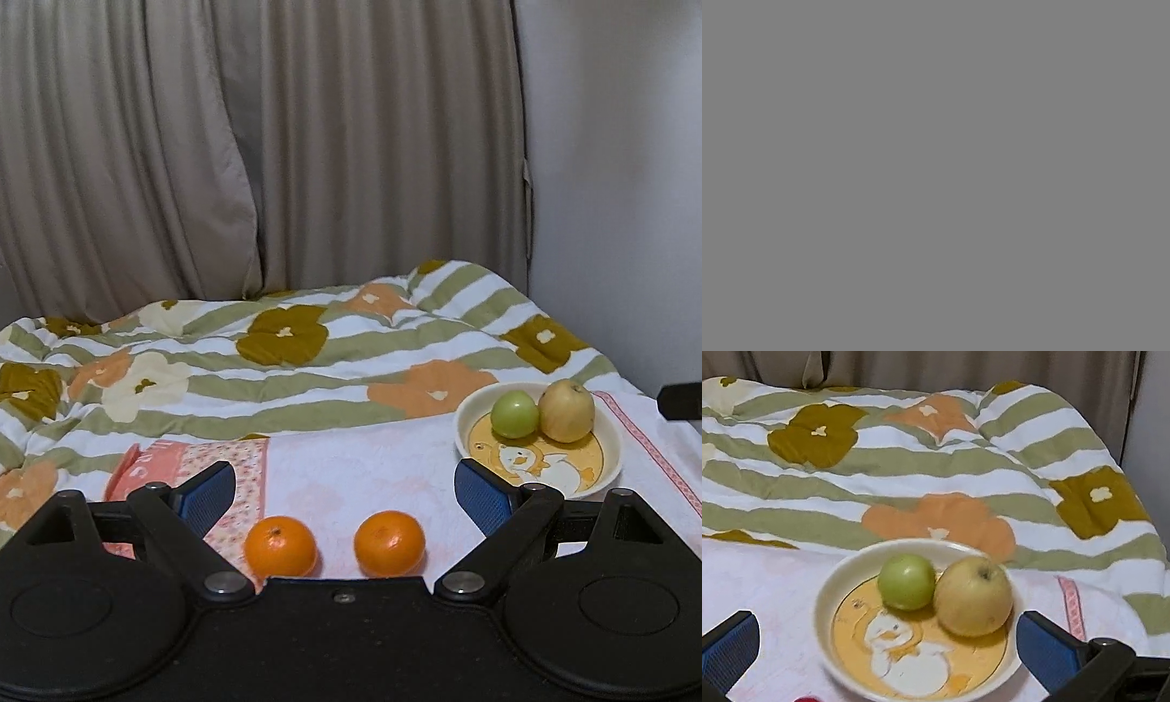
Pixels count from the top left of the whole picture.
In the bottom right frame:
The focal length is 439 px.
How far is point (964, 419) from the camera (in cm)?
120.0
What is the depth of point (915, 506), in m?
0.860
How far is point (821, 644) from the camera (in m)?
0.347
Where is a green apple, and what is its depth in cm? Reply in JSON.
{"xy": [906, 582], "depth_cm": 38.9}
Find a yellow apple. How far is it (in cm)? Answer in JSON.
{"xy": [973, 597], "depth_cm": 35.5}
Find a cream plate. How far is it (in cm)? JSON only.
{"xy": [830, 622], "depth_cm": 39.5}
